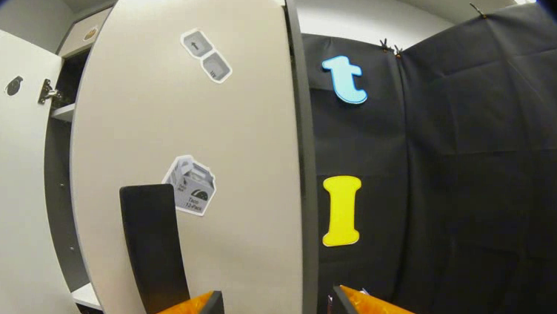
Q: Quick one: depth of the spot at pixel (214, 126)? Answer in m.
A: 0.281 meters
Q: Which is closest to the camera between the spot at pixel (426, 204) and the spot at pixel (289, 101)?
A: the spot at pixel (289, 101)
Q: Determine the additional camera distance of the spot at pixel (438, 47) over the spot at pixel (295, 76). Answer in m.
A: 0.507 meters
Q: What's the camera's distance to the spot at pixel (267, 175)? Answer in m.
A: 0.294 meters
